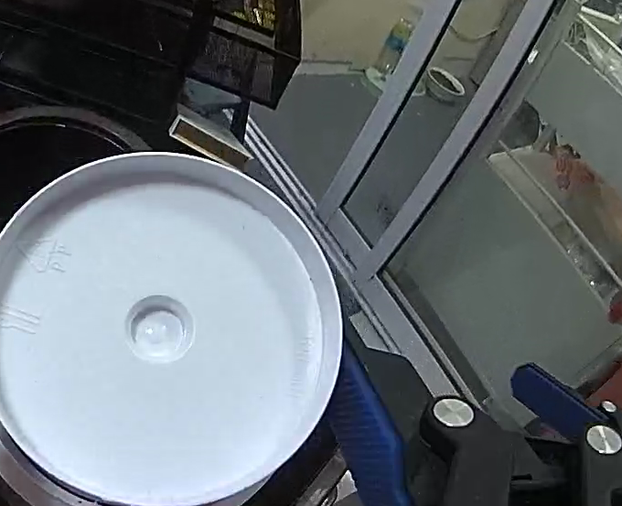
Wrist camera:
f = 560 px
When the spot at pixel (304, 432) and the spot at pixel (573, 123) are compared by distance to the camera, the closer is the spot at pixel (304, 432).
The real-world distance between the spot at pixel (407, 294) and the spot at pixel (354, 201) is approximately 10.1 inches.
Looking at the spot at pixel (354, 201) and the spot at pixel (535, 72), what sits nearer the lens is the spot at pixel (535, 72).
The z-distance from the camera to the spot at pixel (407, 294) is 50.0 inches.
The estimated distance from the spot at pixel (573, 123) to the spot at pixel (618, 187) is 5.6 inches.
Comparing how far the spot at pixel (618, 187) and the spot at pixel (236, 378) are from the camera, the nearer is the spot at pixel (236, 378).
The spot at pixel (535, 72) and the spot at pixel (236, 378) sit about 39.8 inches from each other.
